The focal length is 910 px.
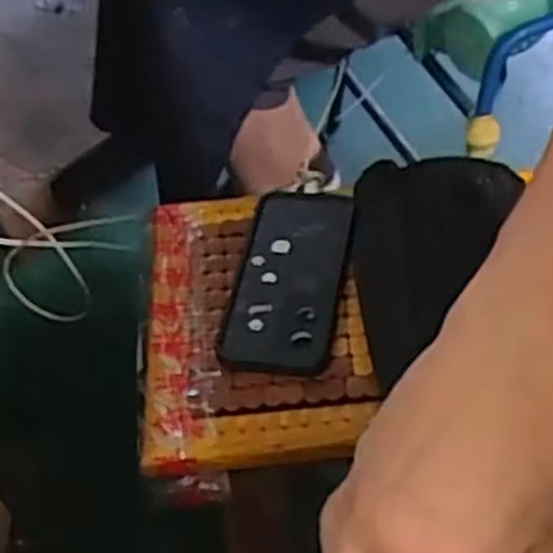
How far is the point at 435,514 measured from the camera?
30.5cm

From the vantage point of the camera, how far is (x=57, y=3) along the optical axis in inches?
66.67

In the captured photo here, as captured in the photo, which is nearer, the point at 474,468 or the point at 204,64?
the point at 474,468

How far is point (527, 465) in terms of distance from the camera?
299 mm

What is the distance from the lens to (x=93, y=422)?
1.25 m

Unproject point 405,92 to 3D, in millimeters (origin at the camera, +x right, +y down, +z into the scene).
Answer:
(201, -287, 1409)

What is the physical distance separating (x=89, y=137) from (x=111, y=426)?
45.1cm

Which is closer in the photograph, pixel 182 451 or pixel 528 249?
pixel 528 249

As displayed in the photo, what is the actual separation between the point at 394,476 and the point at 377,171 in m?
0.46

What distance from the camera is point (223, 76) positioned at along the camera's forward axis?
3.148ft

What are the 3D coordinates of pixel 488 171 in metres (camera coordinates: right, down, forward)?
(0.167, -0.083, 0.713)

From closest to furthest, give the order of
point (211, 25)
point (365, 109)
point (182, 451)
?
point (182, 451)
point (211, 25)
point (365, 109)

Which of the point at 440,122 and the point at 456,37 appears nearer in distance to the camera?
the point at 456,37

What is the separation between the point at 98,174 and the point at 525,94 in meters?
0.80

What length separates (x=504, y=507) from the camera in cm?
30.3

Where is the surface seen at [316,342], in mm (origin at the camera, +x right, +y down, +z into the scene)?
(28, 46, 636)

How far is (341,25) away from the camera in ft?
3.15

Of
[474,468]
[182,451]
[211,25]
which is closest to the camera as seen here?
[474,468]

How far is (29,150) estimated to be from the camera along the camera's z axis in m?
1.40

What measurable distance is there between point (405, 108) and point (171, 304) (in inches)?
33.34

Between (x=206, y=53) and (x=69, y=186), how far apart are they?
0.52 meters

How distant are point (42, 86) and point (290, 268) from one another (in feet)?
3.42

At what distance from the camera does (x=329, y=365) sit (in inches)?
24.76
